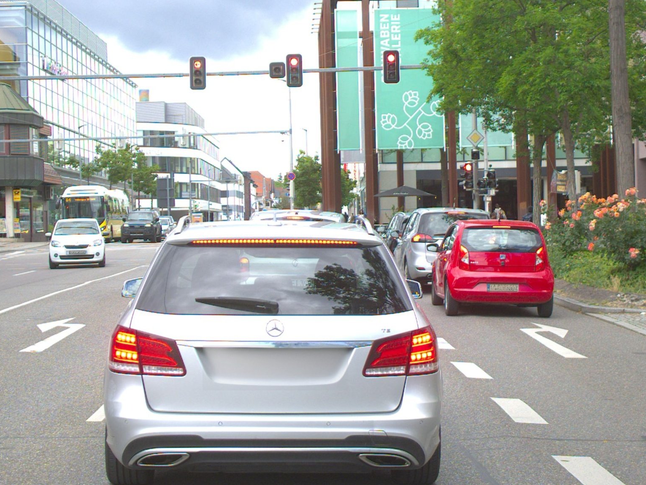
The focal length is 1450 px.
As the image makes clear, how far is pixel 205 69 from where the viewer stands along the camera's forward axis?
4571cm

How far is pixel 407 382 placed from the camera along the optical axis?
7336 millimetres

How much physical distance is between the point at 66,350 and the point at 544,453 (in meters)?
7.96

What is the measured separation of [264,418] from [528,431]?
3645 millimetres

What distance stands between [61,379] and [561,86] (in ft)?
68.3

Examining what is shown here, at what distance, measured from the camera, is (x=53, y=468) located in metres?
8.61

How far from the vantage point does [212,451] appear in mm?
6918

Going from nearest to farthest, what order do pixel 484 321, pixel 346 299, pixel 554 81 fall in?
pixel 346 299 → pixel 484 321 → pixel 554 81

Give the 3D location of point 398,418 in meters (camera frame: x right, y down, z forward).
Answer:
(0.37, 0.85, 7.05)

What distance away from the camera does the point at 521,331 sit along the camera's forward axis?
62.7 feet

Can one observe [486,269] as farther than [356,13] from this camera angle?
No

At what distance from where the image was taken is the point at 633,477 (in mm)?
8462

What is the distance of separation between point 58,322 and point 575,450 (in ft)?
38.1

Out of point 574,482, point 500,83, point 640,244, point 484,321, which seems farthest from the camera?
point 500,83

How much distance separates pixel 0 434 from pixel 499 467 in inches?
138

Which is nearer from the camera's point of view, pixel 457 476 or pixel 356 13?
pixel 457 476

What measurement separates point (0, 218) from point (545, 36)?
4693 cm

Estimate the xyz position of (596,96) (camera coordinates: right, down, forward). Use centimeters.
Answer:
(619, -329, 3278)

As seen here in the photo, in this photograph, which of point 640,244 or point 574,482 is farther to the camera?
point 640,244

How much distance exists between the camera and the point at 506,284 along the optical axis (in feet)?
70.5

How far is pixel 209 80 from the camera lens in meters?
45.6

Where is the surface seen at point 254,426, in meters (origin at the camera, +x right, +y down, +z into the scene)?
(-0.33, 0.87, 6.94)

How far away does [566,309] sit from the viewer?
2366 centimetres
